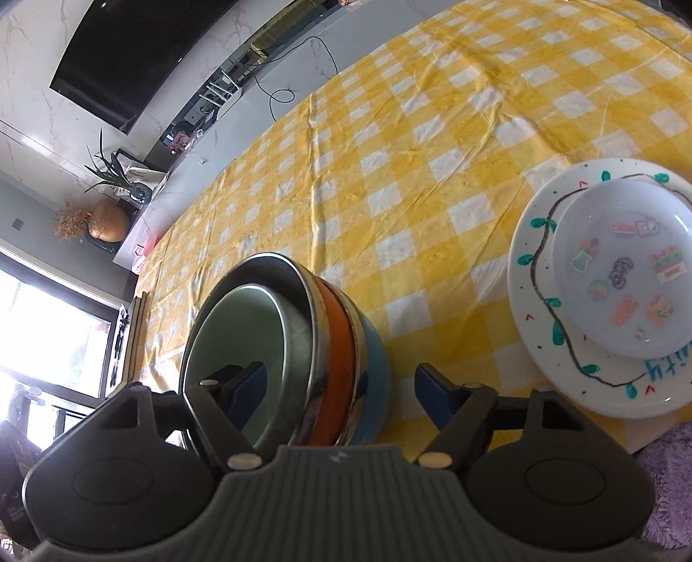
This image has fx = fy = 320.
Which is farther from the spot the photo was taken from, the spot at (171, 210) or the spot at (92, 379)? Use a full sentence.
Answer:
Given the spot at (171, 210) and the spot at (92, 379), the farther one from the lens is the spot at (92, 379).
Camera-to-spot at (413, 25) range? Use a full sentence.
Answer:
Seen from the camera, the spot at (413, 25) lies at a depth of 1.09 m.
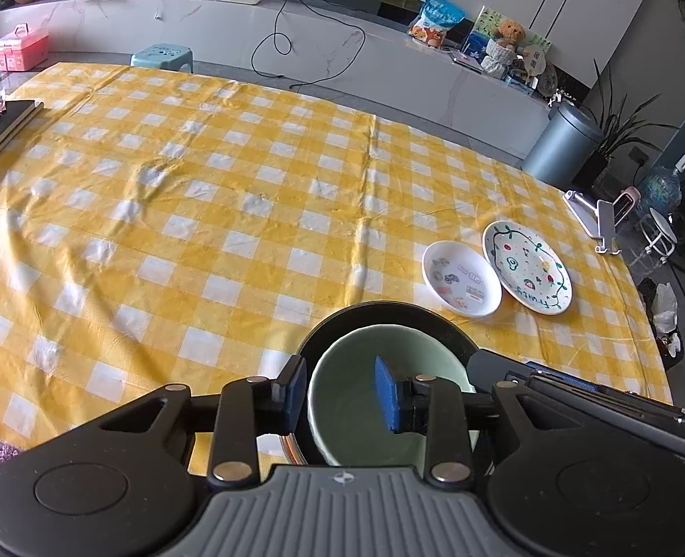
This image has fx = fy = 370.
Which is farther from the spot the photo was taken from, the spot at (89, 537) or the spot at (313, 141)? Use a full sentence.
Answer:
Given the spot at (89, 537) and the spot at (313, 141), the farther one from the lens is the spot at (313, 141).
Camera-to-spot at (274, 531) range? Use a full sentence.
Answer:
Seen from the camera, the spot at (274, 531) lies at a depth of 0.05 m.
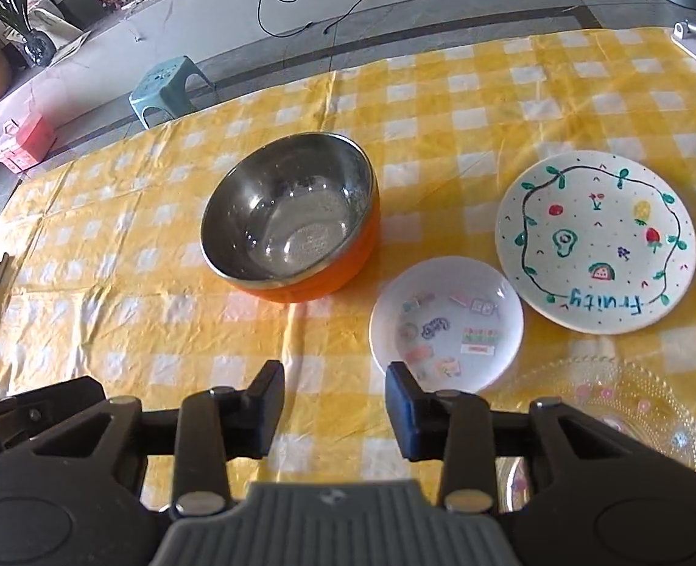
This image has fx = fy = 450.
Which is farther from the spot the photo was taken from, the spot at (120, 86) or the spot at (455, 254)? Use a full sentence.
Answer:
Given the spot at (120, 86) and the spot at (455, 254), the farther one from the lens is the spot at (120, 86).
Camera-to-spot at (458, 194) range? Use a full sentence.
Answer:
Seen from the camera, the spot at (458, 194) lies at a depth of 0.35 m.
